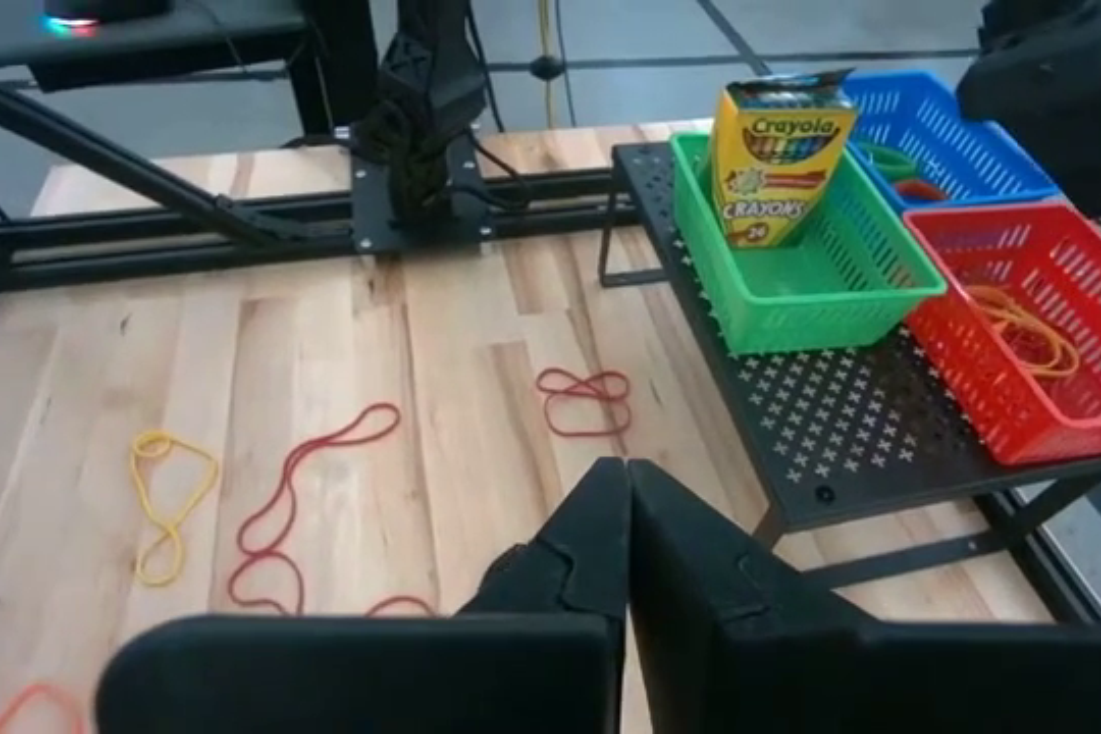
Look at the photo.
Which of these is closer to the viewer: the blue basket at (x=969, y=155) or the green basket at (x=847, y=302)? the green basket
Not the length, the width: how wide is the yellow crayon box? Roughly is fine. 75 mm
